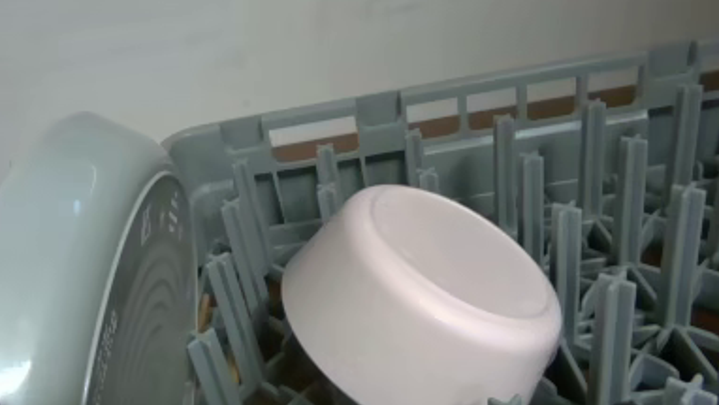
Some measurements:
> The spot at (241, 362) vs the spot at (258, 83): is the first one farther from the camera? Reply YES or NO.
NO.
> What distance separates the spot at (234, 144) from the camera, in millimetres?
Approx. 420 mm.
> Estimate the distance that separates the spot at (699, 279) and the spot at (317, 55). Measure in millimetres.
Approx. 376 mm.
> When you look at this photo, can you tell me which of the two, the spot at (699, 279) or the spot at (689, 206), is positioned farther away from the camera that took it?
The spot at (699, 279).
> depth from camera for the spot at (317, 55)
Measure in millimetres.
Approx. 587 mm.
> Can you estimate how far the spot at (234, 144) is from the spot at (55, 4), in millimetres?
Approx. 274 mm.
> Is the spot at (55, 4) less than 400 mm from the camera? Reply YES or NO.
NO.
